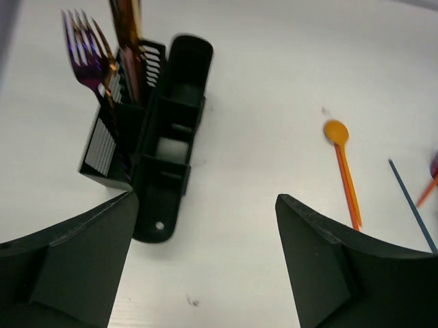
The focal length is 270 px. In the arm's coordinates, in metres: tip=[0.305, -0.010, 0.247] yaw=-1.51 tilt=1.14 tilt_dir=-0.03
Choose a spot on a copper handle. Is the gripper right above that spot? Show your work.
Copper handle: pixel (126, 21)
Going straight down, the gripper lands at: (180, 220)
Offset right in the picture: about -0.066 m
Offset up in the picture: about 0.168 m
Picture right, in the arm's axes = (cos(yaw), sin(yaw)) = (cos(-1.51), sin(-1.51)) = (0.061, -0.998)
Picture up, in the arm's axes = (-sin(yaw), cos(yaw)) = (0.998, 0.061)
Move = offset right * picture right + offset up * picture up = -0.066 * (0.061, -0.998) + 0.168 * (0.998, 0.061) = (0.164, 0.076) m
Target = tip + move = (0.305, -0.010) + (0.164, 0.076) = (0.469, 0.066) m
Length of the move = sqrt(0.164^2 + 0.076^2) = 0.181 m
Lined up (within 0.02 m)? 0.181 >= 0.02, so no
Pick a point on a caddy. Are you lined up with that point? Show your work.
Caddy: pixel (168, 144)
Going straight down, the gripper lands at: (180, 220)
Offset right in the picture: about -0.023 m
Offset up in the picture: about 0.107 m
Picture right, in the arm's axes = (cos(yaw), sin(yaw)) = (cos(-1.51), sin(-1.51)) = (0.061, -0.998)
Picture up, in the arm's axes = (-sin(yaw), cos(yaw)) = (0.998, 0.061)
Move = offset right * picture right + offset up * picture up = -0.023 * (0.061, -0.998) + 0.107 * (0.998, 0.061) = (0.105, 0.029) m
Target = tip + move = (0.305, -0.010) + (0.105, 0.029) = (0.410, 0.019) m
Length of the move = sqrt(0.105^2 + 0.029^2) = 0.109 m
Lined up (within 0.02 m)? 0.109 >= 0.02, so no
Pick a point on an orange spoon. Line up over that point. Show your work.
Orange spoon: pixel (336, 132)
Going straight down, the gripper lands at: (180, 220)
Offset right in the picture: about 0.244 m
Offset up in the picture: about 0.143 m
Picture right, in the arm's axes = (cos(yaw), sin(yaw)) = (cos(-1.51), sin(-1.51)) = (0.061, -0.998)
Picture up, in the arm's axes = (-sin(yaw), cos(yaw)) = (0.998, 0.061)
Move = offset right * picture right + offset up * picture up = 0.244 * (0.061, -0.998) + 0.143 * (0.998, 0.061) = (0.158, -0.235) m
Target = tip + move = (0.305, -0.010) + (0.158, -0.235) = (0.463, -0.245) m
Length of the move = sqrt(0.158^2 + (-0.235)^2) = 0.283 m
Lined up to begin with (within 0.02 m)? 0.283 >= 0.02, so no
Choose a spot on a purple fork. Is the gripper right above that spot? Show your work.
Purple fork: pixel (86, 70)
Going straight down, the gripper lands at: (180, 220)
Offset right in the picture: about -0.094 m
Offset up in the picture: about 0.115 m
Picture right, in the arm's axes = (cos(yaw), sin(yaw)) = (cos(-1.51), sin(-1.51)) = (0.061, -0.998)
Picture up, in the arm's axes = (-sin(yaw), cos(yaw)) = (0.998, 0.061)
Move = offset right * picture right + offset up * picture up = -0.094 * (0.061, -0.998) + 0.115 * (0.998, 0.061) = (0.109, 0.101) m
Target = tip + move = (0.305, -0.010) + (0.109, 0.101) = (0.414, 0.091) m
Length of the move = sqrt(0.109^2 + 0.101^2) = 0.149 m
Lined up (within 0.02 m)? 0.149 >= 0.02, so no
